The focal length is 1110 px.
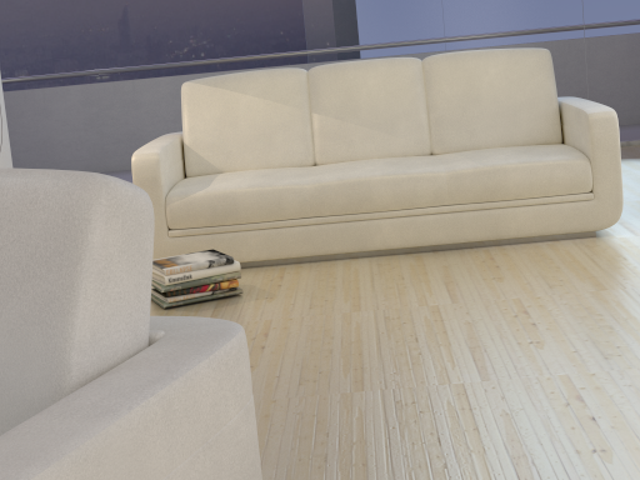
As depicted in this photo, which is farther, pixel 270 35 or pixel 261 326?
pixel 270 35

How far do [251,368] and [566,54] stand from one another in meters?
5.12

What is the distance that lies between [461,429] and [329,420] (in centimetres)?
37

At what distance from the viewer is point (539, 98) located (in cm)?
539

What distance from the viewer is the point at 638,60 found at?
310 inches

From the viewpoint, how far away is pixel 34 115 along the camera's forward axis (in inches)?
361

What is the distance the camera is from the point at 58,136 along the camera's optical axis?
919 centimetres

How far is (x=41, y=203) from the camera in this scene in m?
1.60

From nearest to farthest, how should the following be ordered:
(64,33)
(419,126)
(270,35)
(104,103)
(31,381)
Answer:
(31,381)
(419,126)
(104,103)
(64,33)
(270,35)

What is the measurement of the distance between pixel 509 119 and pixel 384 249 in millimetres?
990

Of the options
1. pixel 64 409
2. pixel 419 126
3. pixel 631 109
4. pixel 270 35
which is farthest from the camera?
pixel 270 35

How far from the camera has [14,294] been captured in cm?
157

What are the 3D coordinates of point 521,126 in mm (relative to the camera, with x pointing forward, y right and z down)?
(5375, 985, -552)

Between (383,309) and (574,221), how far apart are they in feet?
4.21

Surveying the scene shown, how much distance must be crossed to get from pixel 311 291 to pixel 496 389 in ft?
4.81

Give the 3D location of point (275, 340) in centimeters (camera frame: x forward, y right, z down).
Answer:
(378, -15, 34)

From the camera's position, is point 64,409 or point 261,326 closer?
point 64,409

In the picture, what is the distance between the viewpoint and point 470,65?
17.8 feet

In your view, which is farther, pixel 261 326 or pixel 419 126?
pixel 419 126

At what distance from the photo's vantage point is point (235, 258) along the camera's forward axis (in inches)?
196

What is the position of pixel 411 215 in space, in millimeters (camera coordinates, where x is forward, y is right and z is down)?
(4931, 409, -110)

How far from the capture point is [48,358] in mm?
1538

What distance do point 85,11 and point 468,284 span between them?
9.33m
